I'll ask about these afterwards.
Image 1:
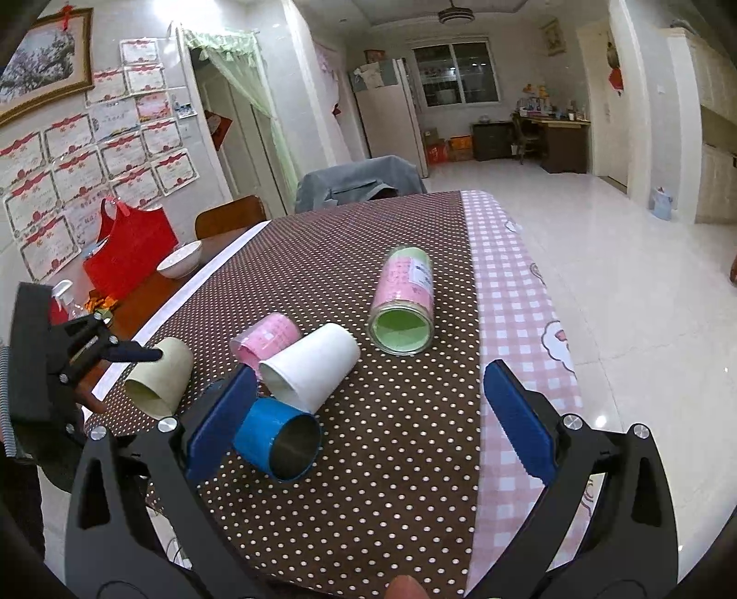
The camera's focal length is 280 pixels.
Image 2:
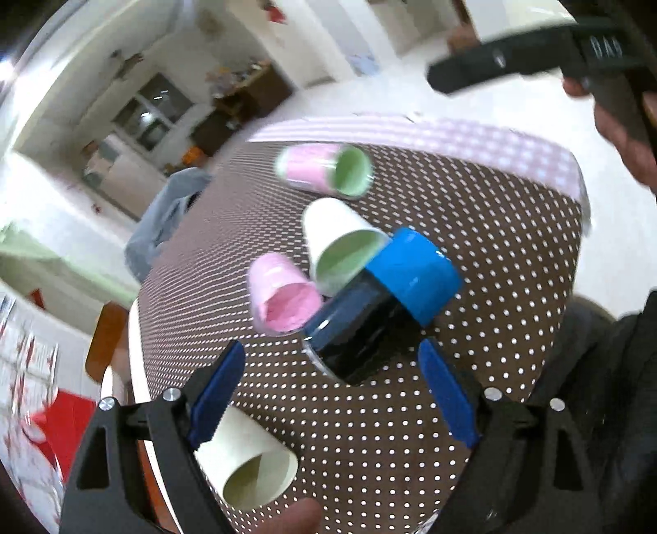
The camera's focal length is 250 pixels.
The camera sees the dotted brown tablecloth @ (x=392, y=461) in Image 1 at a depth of 20.0 centimetres.
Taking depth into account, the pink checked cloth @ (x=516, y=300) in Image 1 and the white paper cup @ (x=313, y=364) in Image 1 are 25.1 centimetres apart.
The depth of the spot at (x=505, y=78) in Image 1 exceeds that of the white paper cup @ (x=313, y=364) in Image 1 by 315.4 centimetres.
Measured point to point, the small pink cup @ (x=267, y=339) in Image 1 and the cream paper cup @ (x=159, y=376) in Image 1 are 15.5 centimetres apart.
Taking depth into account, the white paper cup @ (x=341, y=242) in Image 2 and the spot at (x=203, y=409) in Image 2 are 15.6 centimetres apart.
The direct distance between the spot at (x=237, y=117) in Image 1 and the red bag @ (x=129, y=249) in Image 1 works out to 183.5 centimetres.
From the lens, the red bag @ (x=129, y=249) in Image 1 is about 77.1 centimetres away.
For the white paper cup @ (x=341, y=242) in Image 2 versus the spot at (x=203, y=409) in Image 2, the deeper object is the white paper cup @ (x=341, y=242) in Image 2.
